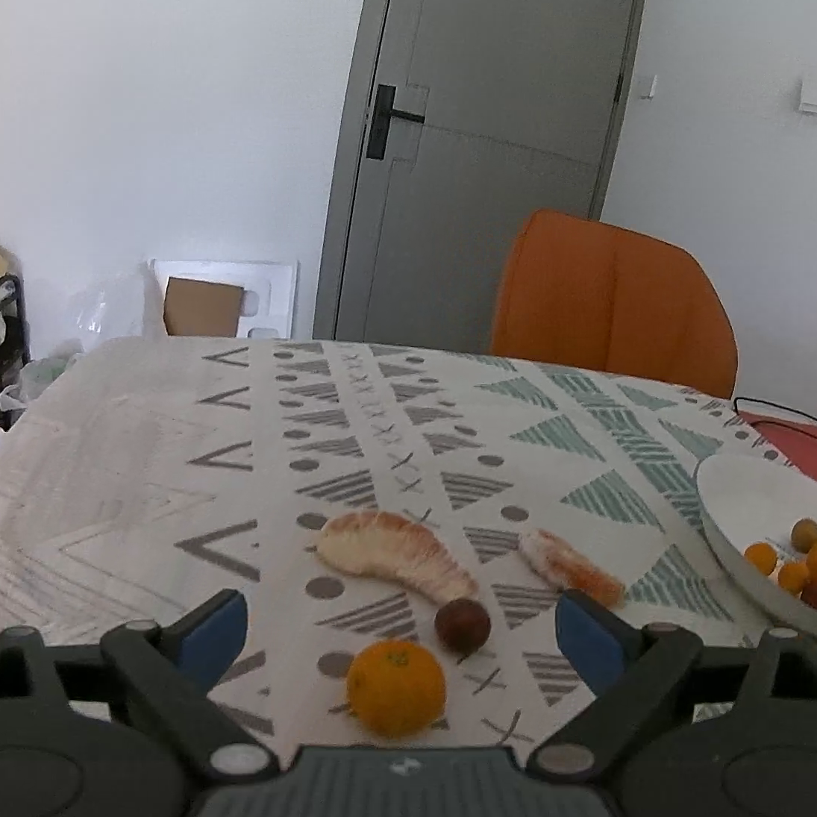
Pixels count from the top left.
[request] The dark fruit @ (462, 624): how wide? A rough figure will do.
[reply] Maybe 1 inch.
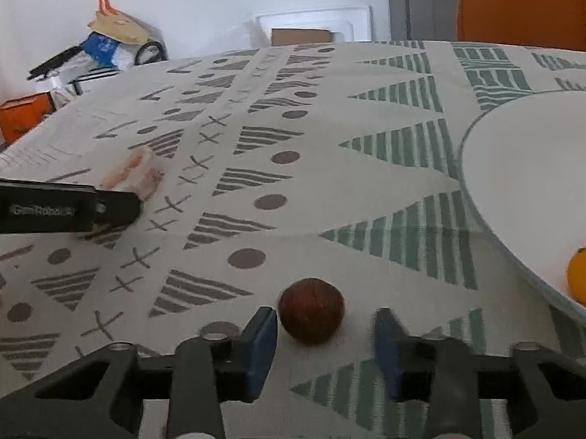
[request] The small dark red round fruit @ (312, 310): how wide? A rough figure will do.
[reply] Maybe 1 inch.
